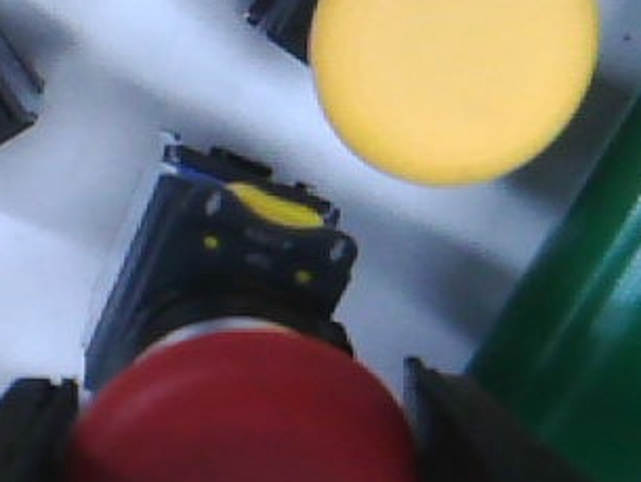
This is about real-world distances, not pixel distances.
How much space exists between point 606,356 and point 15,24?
0.413 feet

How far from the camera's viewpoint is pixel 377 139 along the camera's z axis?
14.1 centimetres

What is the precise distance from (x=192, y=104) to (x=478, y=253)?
71 millimetres

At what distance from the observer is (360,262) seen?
0.226m

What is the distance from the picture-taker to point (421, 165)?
5.61 inches

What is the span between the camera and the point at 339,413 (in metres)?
0.111

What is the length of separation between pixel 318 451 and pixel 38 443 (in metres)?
0.029

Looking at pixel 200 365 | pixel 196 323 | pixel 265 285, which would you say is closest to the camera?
pixel 200 365

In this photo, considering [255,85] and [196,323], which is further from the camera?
[255,85]

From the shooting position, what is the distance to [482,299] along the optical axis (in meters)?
0.232

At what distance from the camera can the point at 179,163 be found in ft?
0.501

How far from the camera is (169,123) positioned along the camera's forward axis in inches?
8.28

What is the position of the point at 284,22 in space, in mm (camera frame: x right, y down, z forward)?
(-6, -37, 172)

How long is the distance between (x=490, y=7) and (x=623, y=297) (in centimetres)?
5.1

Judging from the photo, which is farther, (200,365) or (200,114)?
(200,114)

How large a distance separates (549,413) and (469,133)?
48 millimetres

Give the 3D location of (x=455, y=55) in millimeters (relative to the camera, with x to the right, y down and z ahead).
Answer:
(18, -25, 138)

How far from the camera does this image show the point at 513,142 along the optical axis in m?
0.142

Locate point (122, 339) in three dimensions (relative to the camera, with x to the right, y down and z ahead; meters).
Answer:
(-0.029, 0.015, 0.151)

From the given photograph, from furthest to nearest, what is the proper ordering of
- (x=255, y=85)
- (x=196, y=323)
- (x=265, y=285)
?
1. (x=255, y=85)
2. (x=265, y=285)
3. (x=196, y=323)

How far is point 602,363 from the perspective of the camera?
0.160 m

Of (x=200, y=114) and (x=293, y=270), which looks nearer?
(x=293, y=270)
